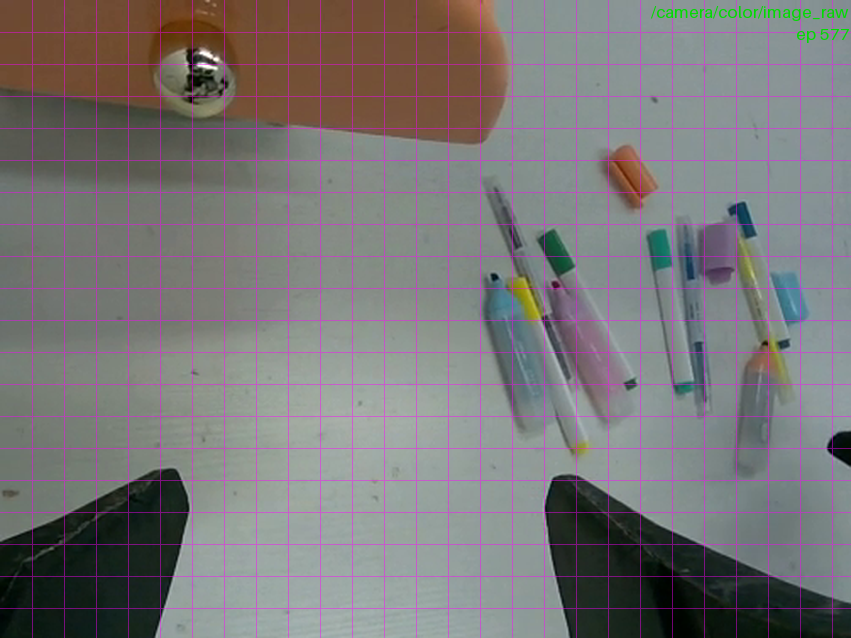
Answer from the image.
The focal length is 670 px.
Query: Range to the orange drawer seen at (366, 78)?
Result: roughly 19.5 centimetres
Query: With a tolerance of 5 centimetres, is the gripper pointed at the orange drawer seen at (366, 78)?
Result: yes
